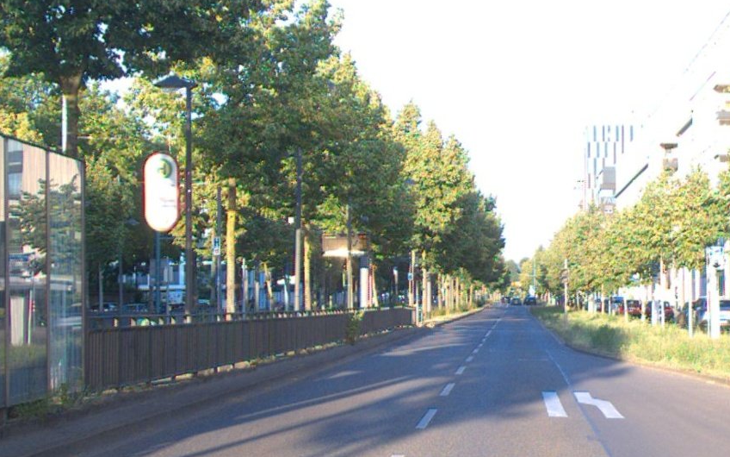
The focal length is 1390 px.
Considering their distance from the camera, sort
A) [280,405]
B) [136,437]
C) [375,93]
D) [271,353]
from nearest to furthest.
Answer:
[136,437]
[280,405]
[271,353]
[375,93]

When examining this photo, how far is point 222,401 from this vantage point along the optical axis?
20343 millimetres

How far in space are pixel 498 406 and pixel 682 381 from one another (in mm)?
7527

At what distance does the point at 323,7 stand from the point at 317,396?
27.2 ft

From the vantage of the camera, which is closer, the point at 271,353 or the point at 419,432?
the point at 419,432

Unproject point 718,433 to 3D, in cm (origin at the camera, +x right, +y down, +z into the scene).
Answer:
(436, 241, 1677)

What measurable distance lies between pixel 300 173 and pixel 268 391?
10301 mm

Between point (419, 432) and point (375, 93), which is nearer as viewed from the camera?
point (419, 432)

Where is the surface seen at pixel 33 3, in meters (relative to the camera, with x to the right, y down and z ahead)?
(-3.96, -2.56, 17.44)

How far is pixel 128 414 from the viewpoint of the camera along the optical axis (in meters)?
17.2

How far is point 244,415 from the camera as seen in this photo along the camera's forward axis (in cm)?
1891

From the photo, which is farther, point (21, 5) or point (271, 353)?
point (271, 353)

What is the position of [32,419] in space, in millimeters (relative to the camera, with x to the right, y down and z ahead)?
(-3330, 1837, 14451)

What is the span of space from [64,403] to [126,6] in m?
4.60

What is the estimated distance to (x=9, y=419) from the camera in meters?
14.1

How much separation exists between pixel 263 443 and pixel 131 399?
122 inches

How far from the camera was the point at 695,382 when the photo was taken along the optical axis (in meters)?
26.8

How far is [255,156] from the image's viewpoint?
95.4 ft

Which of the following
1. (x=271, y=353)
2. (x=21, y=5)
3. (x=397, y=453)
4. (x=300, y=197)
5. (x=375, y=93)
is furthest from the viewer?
(x=375, y=93)

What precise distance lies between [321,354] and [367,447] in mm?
19749

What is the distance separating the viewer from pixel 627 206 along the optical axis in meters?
67.2

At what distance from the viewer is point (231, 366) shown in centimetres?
2442

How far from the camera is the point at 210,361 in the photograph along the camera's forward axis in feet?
74.8
